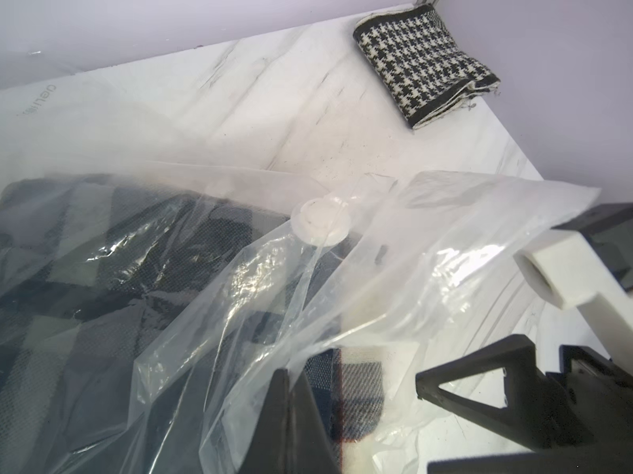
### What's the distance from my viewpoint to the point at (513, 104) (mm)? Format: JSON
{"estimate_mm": 627}

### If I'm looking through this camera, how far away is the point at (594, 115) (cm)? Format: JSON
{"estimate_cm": 53.7}

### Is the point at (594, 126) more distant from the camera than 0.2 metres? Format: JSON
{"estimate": true}

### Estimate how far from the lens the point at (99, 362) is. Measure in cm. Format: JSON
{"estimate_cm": 18.5}

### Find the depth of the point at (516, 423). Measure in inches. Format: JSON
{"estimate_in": 7.5}

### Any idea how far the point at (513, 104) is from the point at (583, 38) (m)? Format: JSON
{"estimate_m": 0.133}

